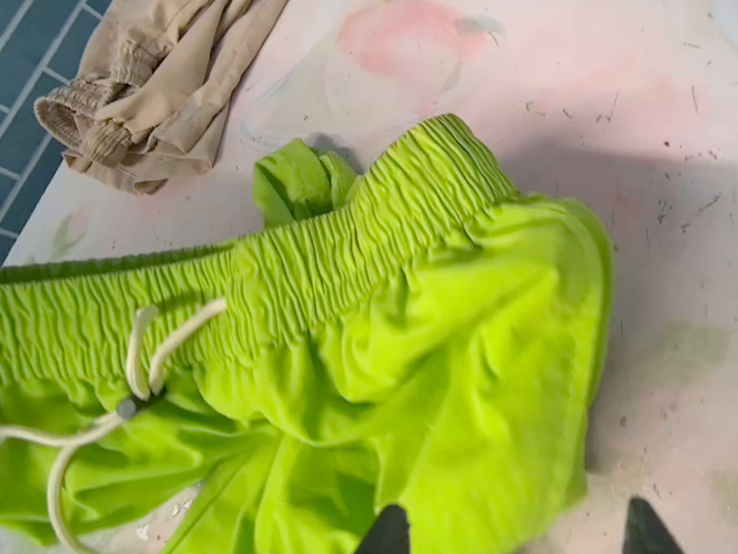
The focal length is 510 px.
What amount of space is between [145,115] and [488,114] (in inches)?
14.52

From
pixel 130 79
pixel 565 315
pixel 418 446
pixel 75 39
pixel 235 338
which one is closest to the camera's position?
pixel 565 315

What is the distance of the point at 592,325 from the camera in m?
0.19

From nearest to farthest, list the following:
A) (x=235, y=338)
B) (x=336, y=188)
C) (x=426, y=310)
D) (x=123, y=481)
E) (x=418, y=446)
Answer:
(x=426, y=310) → (x=418, y=446) → (x=235, y=338) → (x=123, y=481) → (x=336, y=188)

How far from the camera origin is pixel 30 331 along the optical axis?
30.1cm

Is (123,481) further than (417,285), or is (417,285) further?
(123,481)

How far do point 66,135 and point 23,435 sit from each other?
0.41 meters

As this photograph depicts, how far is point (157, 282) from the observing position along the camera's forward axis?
0.29 m

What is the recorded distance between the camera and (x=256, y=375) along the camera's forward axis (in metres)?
0.27

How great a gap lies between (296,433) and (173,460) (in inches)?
3.64

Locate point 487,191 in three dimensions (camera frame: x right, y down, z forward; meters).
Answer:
(0.054, -0.035, 0.224)

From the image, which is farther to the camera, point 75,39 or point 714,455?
point 75,39

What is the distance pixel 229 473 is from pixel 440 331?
18.7cm

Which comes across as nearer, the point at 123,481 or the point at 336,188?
the point at 123,481

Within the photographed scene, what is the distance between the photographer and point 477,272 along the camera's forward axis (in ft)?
0.67

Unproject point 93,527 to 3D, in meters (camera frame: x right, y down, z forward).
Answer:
(-0.145, 0.128, 0.348)

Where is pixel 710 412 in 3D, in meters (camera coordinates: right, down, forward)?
(0.159, 0.061, 0.213)

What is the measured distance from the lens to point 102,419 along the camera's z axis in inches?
11.98

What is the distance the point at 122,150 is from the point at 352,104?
26.3 cm

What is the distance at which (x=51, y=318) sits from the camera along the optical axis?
0.972 ft

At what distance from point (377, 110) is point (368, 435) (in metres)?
0.25

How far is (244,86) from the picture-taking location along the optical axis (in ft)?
1.80

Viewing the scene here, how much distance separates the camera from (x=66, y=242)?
25.88 inches
